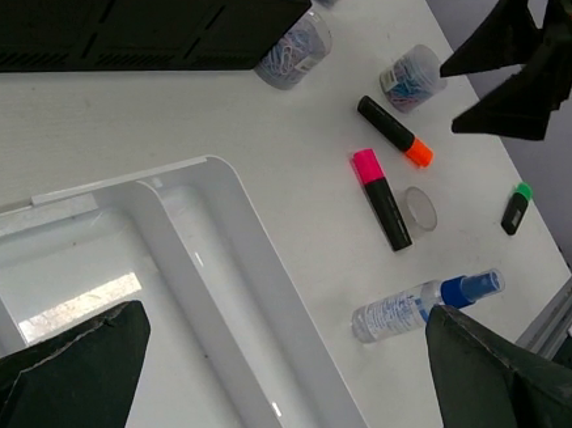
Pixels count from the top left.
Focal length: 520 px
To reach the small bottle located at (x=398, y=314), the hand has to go right.
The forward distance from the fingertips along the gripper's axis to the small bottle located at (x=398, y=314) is 138 mm.
